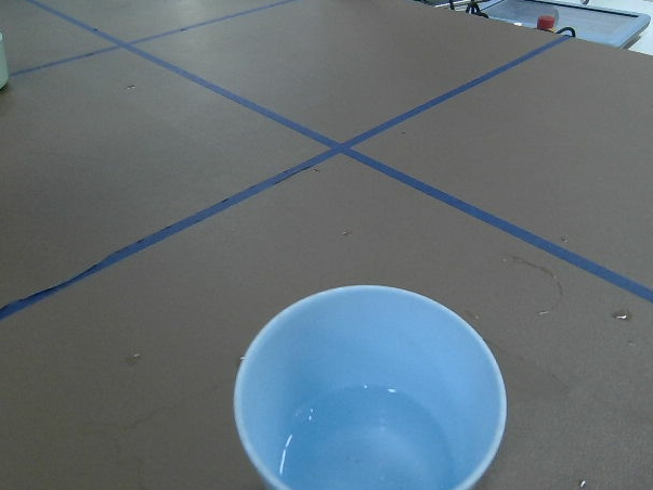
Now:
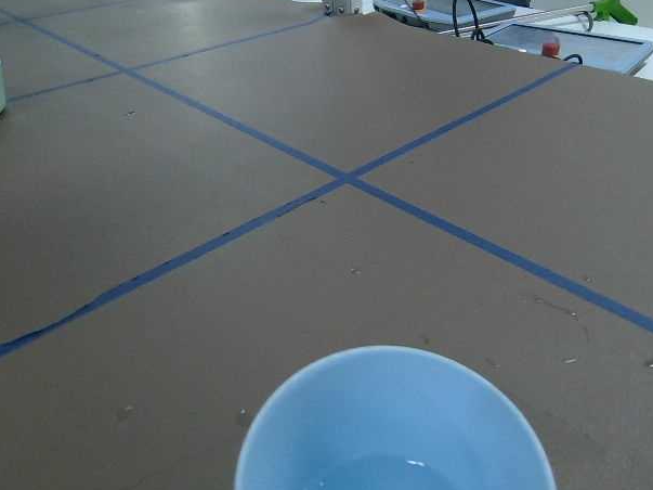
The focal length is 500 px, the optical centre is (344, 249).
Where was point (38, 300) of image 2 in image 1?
[50, 261]
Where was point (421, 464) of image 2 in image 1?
[400, 392]
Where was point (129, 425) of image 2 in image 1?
[138, 369]
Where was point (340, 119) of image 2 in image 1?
[335, 92]
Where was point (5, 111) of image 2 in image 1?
[8, 85]
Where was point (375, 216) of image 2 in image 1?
[366, 183]
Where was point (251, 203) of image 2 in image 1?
[249, 171]
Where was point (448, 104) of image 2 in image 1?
[441, 77]
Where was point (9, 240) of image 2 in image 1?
[19, 206]
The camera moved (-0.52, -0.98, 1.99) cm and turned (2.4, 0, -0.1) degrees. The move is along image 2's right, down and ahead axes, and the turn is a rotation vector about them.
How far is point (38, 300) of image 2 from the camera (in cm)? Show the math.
Match in image 1: (50, 261)
Lens distortion: small
With the camera's turn undone = (50, 261) rotated by (-2.4, 0, 0.1) degrees = (49, 281)
Disparity in y = 281 - 300 = -19 px
Pixels from centre = 281 - 249 = 32 px
Depth = (focal length * move down - pixels from centre * move ahead) / disparity = (500 * (-0.98) - 32 * 1.99) / (-19) = (-490 - 63.68) / (-19) = -553.68 / (-19) = 29.1 cm
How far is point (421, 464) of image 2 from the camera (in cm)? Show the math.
Match in image 1: (400, 392)
Lens distortion: small
With the camera's turn undone = (400, 392) rotated by (-2.4, 0, 0.1) degrees = (400, 415)
Disparity in y = 415 - 464 = -49 px
Pixels from centre = 415 - 249 = 166 px
Depth = (focal length * move down - pixels from centre * move ahead) / disparity = (500 * (-0.98) - 166 * 1.99) / (-49) = (-490 - 330.34) / (-49) = -820.34 / (-49) = 16.7 cm
